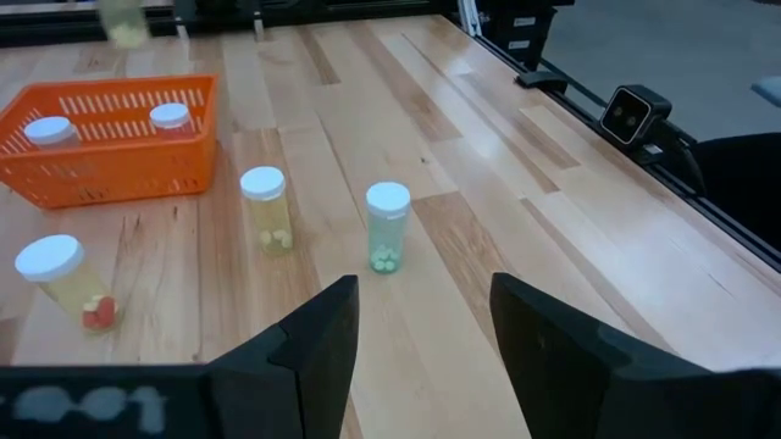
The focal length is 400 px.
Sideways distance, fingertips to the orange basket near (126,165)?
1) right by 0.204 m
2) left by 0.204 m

2) left by 0.204 m

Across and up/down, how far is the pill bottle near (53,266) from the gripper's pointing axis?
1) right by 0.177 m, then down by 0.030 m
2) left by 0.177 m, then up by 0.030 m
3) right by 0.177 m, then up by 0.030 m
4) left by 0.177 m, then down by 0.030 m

4) left by 0.177 m, then down by 0.030 m

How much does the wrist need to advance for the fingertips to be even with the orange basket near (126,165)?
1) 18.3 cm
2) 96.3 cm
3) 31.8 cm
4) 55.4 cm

1) 18.3 cm

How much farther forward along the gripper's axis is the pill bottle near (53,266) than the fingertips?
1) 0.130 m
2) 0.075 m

2) 0.075 m

